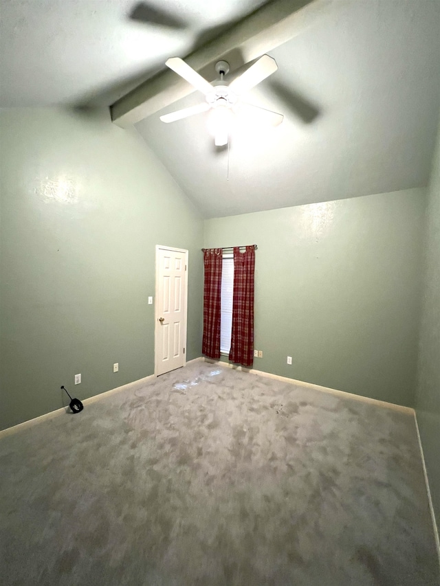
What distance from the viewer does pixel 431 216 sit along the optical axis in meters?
2.23

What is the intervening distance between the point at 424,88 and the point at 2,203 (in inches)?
144

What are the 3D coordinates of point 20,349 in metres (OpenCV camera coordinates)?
(-1.88, 0.53, 2.29)

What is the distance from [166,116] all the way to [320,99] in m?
1.42

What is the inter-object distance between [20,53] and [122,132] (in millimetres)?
1546

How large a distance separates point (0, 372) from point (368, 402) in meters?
3.95

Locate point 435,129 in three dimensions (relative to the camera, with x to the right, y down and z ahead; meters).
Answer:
(1.93, -1.47, 2.17)

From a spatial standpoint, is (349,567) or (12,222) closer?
(349,567)

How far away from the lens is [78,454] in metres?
2.02

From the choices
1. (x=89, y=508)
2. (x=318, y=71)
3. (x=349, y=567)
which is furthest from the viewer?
(x=318, y=71)

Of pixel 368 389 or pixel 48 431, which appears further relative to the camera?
pixel 368 389

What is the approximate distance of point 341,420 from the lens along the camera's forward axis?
8.63 feet

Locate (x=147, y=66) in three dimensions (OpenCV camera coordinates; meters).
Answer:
(-0.63, -1.98, 2.12)

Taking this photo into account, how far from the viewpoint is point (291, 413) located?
9.04 ft

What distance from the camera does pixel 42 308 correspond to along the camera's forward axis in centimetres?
243

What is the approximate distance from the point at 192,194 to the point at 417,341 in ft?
12.0

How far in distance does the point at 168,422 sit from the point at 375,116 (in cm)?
359

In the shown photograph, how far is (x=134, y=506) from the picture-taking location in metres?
1.56

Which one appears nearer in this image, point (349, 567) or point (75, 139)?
point (349, 567)

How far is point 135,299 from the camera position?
3334 mm

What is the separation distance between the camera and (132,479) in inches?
69.9

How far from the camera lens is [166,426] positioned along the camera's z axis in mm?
2449

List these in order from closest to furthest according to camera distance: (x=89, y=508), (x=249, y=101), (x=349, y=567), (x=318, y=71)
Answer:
(x=349, y=567), (x=89, y=508), (x=318, y=71), (x=249, y=101)
